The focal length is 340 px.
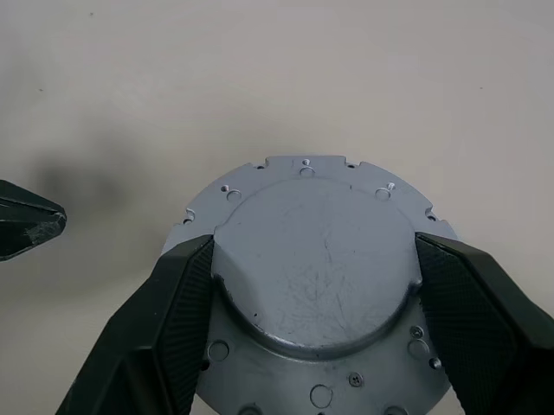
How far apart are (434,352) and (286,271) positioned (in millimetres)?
40

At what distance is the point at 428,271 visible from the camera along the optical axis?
85 millimetres

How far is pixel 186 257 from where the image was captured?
0.252 feet

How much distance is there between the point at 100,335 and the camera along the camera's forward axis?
0.06 metres

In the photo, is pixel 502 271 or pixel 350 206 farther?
pixel 350 206

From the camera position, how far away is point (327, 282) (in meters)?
0.09

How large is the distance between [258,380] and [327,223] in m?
0.04

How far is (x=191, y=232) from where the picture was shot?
10.0 centimetres

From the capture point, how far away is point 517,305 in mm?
61

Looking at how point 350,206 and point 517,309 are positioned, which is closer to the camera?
point 517,309

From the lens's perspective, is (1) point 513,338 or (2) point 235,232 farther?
(2) point 235,232

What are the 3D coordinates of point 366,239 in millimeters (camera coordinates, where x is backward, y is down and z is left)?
(-93, 8, -26)

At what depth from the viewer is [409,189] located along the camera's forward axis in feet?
0.36

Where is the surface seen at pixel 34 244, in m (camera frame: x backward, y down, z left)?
(-0.107, 0.011, 0.075)

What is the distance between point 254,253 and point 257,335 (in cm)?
2.1

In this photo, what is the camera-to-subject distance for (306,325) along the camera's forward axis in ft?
0.26

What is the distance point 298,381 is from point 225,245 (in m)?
0.04

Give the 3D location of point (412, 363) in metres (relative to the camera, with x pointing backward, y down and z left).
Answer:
(-0.079, 0.036, -0.033)

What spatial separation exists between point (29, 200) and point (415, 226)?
119 mm

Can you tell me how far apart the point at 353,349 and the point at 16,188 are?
0.11 meters

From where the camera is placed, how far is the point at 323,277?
87 millimetres
